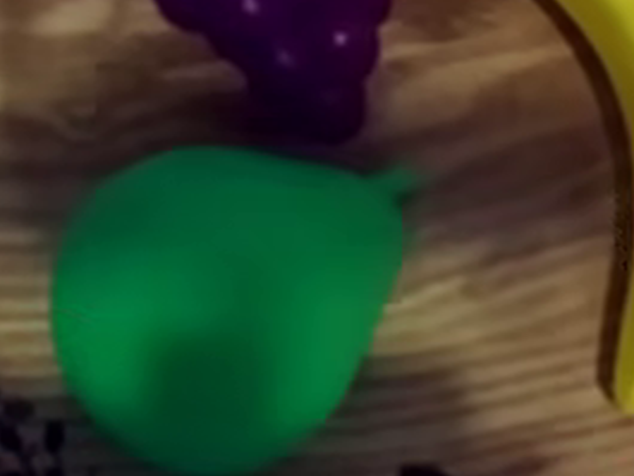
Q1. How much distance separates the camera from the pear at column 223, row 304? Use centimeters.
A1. 16.5 centimeters

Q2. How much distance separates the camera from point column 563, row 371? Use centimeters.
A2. 22.4 centimeters

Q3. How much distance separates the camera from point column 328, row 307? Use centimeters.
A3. 17.3 centimeters

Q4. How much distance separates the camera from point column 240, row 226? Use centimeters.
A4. 16.7 centimeters

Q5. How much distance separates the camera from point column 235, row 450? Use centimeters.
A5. 17.3 centimeters

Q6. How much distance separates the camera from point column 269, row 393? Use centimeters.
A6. 17.0 centimeters

